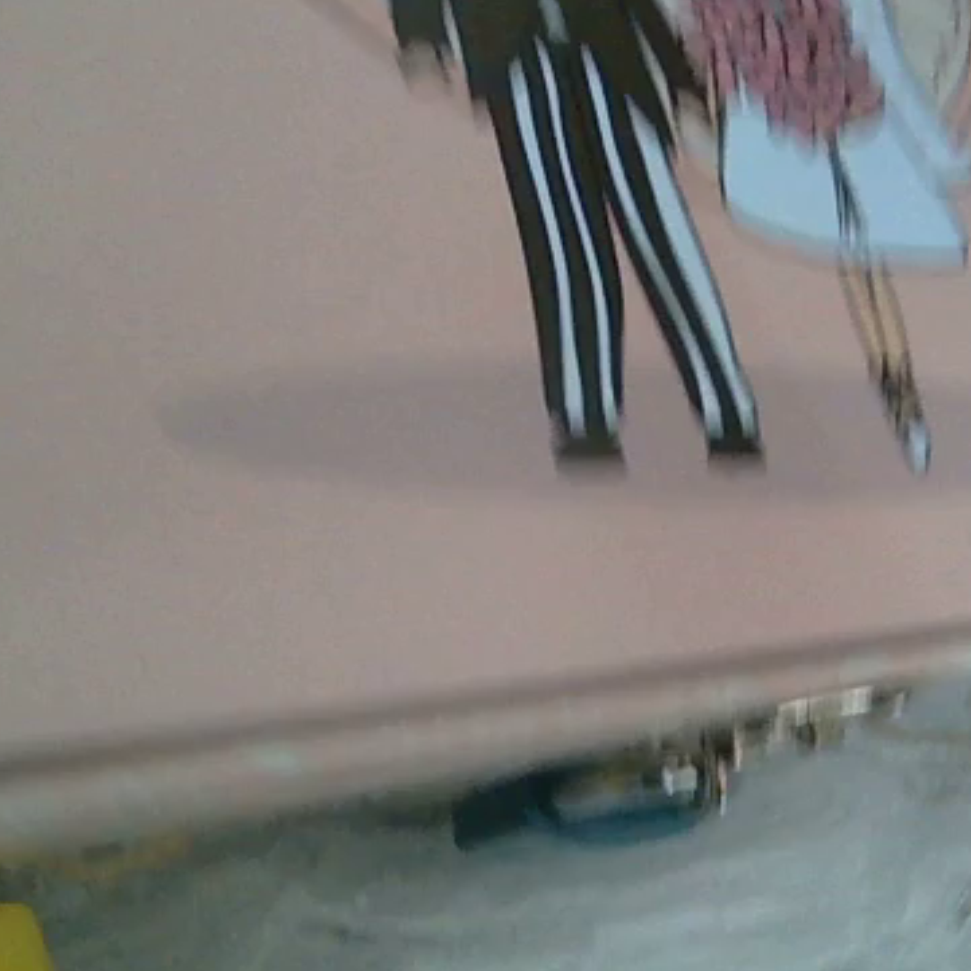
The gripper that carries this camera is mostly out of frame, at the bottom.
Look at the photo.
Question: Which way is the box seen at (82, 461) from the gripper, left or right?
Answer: Left.

